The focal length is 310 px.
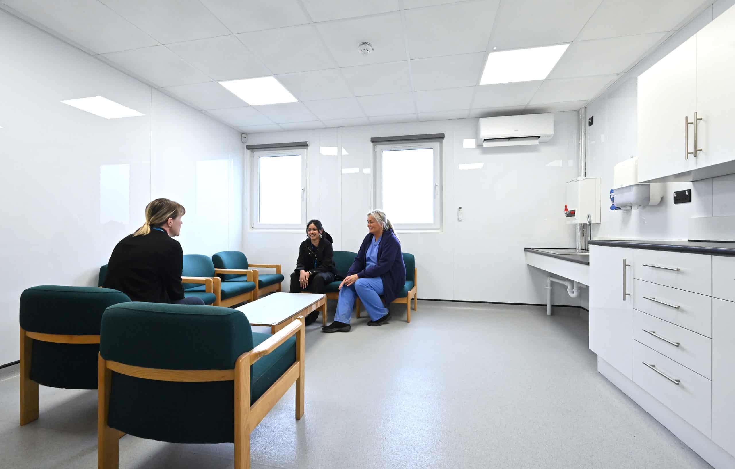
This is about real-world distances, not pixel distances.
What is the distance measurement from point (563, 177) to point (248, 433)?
179 inches

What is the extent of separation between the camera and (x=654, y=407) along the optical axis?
173cm

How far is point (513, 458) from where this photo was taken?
4.68 ft

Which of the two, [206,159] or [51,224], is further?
[206,159]

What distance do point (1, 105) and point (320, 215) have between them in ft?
10.8

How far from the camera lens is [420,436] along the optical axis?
5.18ft

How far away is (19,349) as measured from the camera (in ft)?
7.80

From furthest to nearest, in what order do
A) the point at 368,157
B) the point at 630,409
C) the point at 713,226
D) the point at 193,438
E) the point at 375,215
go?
1. the point at 368,157
2. the point at 375,215
3. the point at 713,226
4. the point at 630,409
5. the point at 193,438

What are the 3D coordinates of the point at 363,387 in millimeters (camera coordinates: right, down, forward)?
(-24, 1016, 2082)

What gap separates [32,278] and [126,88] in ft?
6.46

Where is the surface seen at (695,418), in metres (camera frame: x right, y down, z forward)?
(1.48, 0.83, 1.41)

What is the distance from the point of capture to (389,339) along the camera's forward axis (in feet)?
9.95

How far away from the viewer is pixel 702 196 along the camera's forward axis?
2256mm

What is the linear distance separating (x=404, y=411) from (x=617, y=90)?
385cm

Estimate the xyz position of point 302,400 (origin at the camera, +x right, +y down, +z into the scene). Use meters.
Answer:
(-0.36, 0.91, 1.73)

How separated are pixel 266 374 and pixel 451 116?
4051 millimetres

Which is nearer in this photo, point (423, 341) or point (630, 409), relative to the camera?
point (630, 409)

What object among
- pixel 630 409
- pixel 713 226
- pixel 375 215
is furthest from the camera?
pixel 375 215

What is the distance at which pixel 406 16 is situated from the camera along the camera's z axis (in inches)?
92.2

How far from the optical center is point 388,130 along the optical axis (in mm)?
4656

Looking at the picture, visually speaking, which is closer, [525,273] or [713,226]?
[713,226]

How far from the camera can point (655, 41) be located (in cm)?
263

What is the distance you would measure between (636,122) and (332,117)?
3.41 meters
